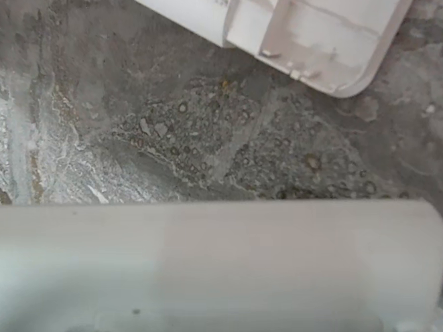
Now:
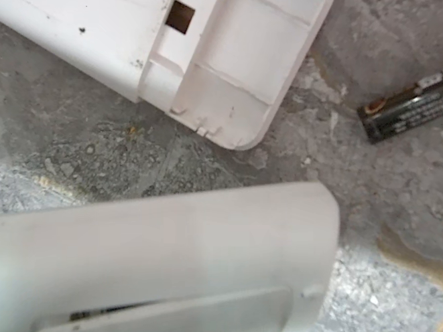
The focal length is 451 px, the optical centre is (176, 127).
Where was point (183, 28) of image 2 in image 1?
out of view
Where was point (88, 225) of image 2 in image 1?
moved
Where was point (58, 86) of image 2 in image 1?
[152, 43]
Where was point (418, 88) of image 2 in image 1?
out of view
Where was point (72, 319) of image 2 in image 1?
moved
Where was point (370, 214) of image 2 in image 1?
out of view
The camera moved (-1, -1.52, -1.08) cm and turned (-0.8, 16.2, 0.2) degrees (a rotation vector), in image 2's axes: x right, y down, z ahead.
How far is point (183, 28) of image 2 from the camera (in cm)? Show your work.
Same point in image 1: out of view, so can't triangulate
Estimated depth ≈ 12.4 cm
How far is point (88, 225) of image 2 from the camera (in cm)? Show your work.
Same point in image 1: it moved, so can't triangulate
Estimated depth ≈ 9.7 cm
